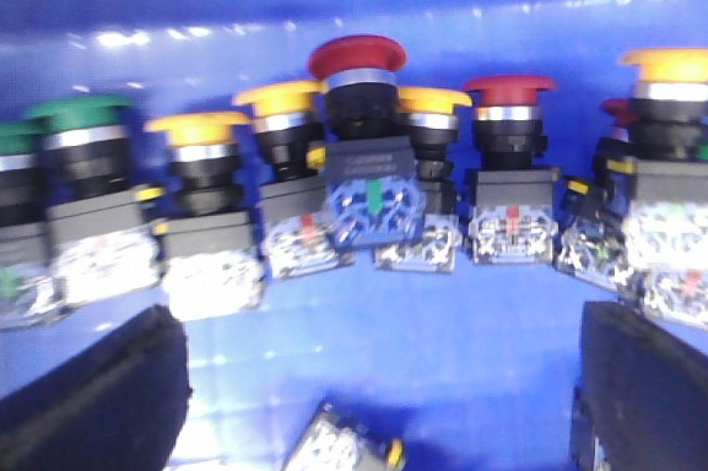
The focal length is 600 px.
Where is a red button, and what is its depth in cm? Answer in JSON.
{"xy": [357, 59], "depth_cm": 22.2}
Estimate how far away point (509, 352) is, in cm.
27.4
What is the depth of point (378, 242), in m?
0.211
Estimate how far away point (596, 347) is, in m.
0.099
